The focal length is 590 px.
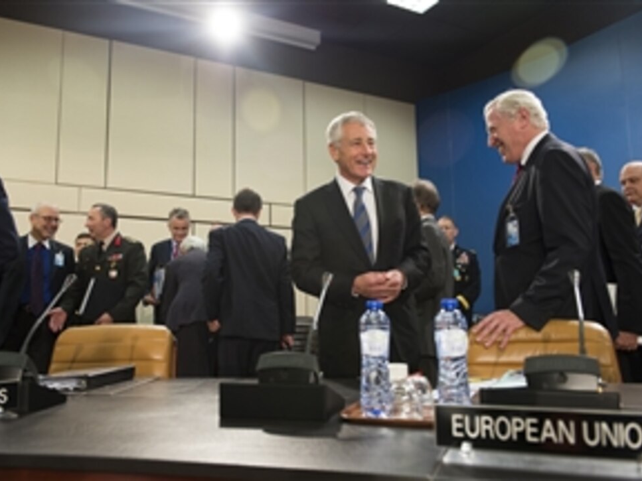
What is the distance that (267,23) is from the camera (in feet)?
17.1

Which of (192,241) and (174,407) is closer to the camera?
(174,407)

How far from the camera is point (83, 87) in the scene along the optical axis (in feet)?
16.4

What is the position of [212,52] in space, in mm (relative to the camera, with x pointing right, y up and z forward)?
(-1038, 1789, 5589)

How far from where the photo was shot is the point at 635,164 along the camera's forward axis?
2.97 meters

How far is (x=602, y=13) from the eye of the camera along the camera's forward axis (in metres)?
4.71

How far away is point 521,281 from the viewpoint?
5.68 ft

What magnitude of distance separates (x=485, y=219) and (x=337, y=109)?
191cm

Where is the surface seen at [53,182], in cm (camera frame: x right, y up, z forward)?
(-218, 48, 478)

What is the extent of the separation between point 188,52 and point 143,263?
2709mm

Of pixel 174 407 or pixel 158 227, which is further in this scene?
pixel 158 227

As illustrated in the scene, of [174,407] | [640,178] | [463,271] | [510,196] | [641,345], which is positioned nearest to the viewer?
[174,407]

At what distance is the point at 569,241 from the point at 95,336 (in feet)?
4.71

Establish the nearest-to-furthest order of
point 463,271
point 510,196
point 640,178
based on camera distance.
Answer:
point 510,196, point 640,178, point 463,271

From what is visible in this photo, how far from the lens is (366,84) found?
631cm

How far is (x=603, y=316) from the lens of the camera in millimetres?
1792

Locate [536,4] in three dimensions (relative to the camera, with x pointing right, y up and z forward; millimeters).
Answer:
(1868, 2047, 5106)

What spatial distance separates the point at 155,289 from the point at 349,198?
2705mm

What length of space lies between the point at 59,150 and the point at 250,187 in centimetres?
169

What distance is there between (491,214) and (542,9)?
1849 mm

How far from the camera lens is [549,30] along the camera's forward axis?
5.15m

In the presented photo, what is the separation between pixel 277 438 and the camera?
0.77 metres

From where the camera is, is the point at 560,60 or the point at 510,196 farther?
the point at 560,60
